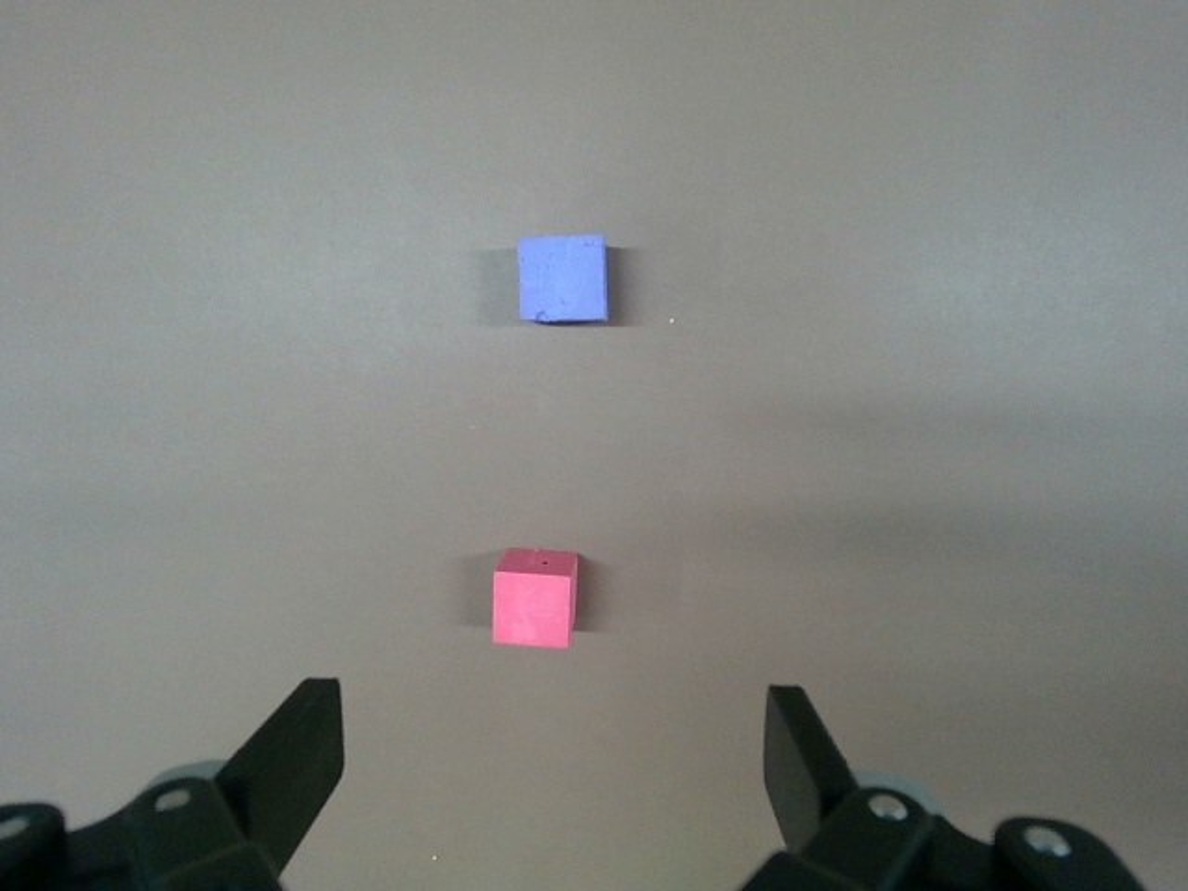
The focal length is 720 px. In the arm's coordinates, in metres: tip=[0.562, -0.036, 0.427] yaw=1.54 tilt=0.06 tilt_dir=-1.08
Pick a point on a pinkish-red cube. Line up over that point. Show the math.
Pinkish-red cube: at (533, 611)
Going straight down, the gripper lands at: (616, 465)
Gap right in the picture ≈ -0.065 m
Gap up in the picture ≈ -0.106 m
Picture right, in the arm's axes = (cos(yaw), sin(yaw)) = (cos(1.54), sin(1.54)) = (0.031, 1.000)
Picture up, in the arm's axes = (-sin(yaw), cos(yaw)) = (-1.000, 0.031)
Move = gap right × picture right + gap up × picture up = -0.065 × (0.031, 1.000) + (-0.106) × (-1.000, 0.031) = (0.104, -0.068) m
Target = tip + move = (0.562, -0.036) + (0.104, -0.068) = (0.666, -0.104) m
Distance to move = √(0.104² + (-0.068)²) = 0.124 m
Lined up before moving (within 0.02 m)? 0.124 ≥ 0.02, so no
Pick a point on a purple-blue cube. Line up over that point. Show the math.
Purple-blue cube: at (563, 268)
Going straight down, the gripper lands at: (616, 465)
Gap right in the picture ≈ -0.034 m
Gap up in the picture ≈ 0.152 m
Picture right, in the arm's axes = (cos(yaw), sin(yaw)) = (cos(1.54), sin(1.54)) = (0.031, 1.000)
Picture up, in the arm's axes = (-sin(yaw), cos(yaw)) = (-1.000, 0.031)
Move = gap right × picture right + gap up × picture up = -0.034 × (0.031, 1.000) + 0.152 × (-1.000, 0.031) = (-0.153, -0.029) m
Target = tip + move = (0.562, -0.036) + (-0.153, -0.029) = (0.409, -0.065) m
Distance to move = √((-0.153)² + (-0.029)²) = 0.156 m
Lined up before moving (within 0.02 m)? 0.156 ≥ 0.02, so no
